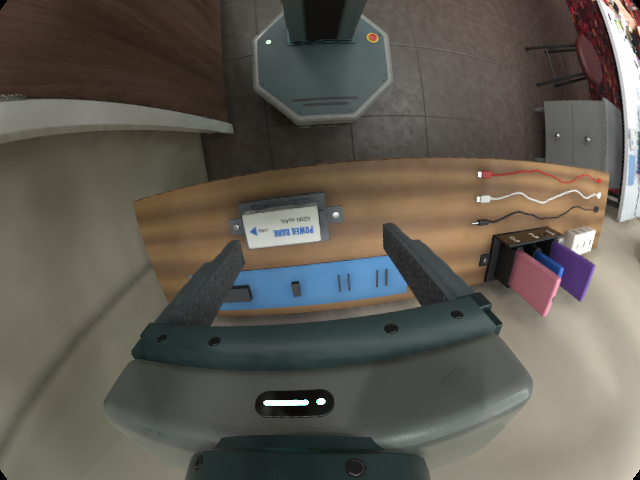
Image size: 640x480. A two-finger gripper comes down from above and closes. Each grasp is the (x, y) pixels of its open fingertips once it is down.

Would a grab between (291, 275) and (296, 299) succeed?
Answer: Yes

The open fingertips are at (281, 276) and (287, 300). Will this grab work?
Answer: No

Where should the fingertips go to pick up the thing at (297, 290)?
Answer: [[284, 290], [307, 285]]

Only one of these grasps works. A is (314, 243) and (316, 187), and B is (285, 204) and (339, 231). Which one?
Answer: A

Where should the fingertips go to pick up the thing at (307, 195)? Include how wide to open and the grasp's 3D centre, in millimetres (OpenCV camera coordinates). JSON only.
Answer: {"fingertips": [[292, 185], [293, 245]], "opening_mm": 84, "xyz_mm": [-36, -31, 317]}

